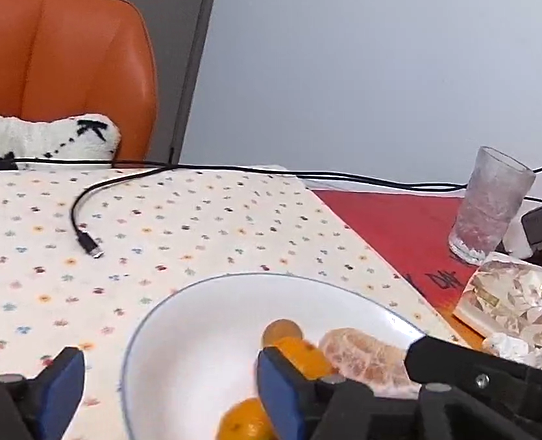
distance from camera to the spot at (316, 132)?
125.5 cm
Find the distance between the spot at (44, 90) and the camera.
72.3 cm
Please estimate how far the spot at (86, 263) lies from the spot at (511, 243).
52.5 cm
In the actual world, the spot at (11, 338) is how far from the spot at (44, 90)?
60.9 cm
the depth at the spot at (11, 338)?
23.8 cm
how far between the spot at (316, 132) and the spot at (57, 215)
96.3 cm
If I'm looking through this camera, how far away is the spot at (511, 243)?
58.8 cm
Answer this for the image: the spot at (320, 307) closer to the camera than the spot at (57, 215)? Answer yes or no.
Yes
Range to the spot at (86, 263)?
32.4 cm
